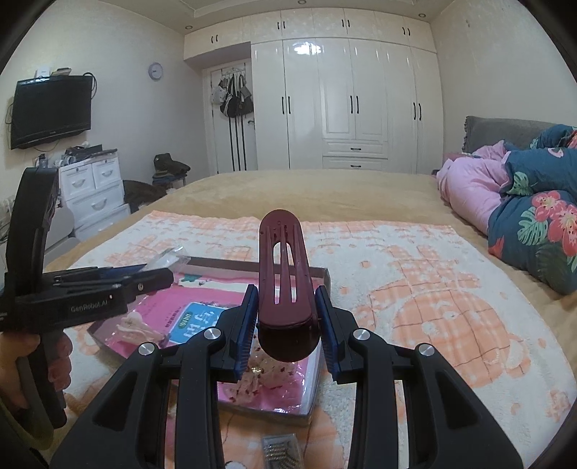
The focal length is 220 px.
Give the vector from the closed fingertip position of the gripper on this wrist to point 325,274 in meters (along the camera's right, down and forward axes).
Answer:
(0.057, 0.019, 0.198)

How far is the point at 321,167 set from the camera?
2516mm

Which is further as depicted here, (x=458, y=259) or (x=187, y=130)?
(x=187, y=130)

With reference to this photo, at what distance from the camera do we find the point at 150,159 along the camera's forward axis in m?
2.00

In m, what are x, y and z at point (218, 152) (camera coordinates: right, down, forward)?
(-1.053, -1.327, 3.162)

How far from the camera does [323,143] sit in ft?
7.86

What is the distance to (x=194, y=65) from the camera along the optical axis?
7.647 ft

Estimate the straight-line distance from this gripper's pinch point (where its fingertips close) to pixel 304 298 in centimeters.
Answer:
2.8

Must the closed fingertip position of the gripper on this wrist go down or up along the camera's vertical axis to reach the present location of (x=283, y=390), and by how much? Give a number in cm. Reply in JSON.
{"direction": "down", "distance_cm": 10.2}

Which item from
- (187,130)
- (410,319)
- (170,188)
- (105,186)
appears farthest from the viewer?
(187,130)

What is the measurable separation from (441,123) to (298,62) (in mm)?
1889

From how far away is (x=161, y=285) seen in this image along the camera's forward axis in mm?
168

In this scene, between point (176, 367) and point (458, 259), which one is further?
point (458, 259)

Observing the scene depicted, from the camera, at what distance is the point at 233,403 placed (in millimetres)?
143

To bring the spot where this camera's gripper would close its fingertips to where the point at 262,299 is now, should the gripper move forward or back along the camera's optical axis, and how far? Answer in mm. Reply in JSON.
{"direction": "back", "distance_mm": 25}

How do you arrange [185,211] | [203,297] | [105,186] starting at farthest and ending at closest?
1. [105,186]
2. [185,211]
3. [203,297]

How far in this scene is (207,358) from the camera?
0.207 ft

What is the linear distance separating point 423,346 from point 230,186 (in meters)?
1.19

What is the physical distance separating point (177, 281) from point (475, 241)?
72.5 centimetres

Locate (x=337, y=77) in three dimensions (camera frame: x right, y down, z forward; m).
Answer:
(0.587, -1.842, 2.017)

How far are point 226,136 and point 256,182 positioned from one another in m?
2.30

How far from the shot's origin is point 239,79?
258.7 cm

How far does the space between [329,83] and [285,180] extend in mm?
1755

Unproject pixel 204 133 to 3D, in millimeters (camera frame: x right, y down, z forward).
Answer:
(-1278, -1626, 3028)

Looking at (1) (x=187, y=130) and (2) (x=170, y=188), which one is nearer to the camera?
(2) (x=170, y=188)

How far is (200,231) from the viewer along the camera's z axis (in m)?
0.57

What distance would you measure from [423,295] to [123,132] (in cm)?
244.3
